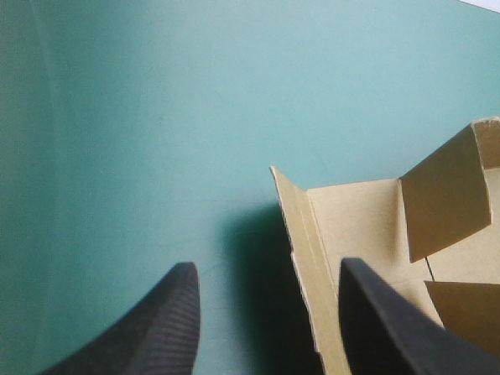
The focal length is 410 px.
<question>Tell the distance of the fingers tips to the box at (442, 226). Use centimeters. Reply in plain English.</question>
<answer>From the end effector fingertips to the box at (442, 226) it is 22.3 cm.</answer>
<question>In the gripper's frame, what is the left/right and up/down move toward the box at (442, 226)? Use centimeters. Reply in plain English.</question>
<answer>In the gripper's frame, pointing the fingers straight at the box at (442, 226) calls for a shift of 12.8 cm right and 6.6 cm down.</answer>
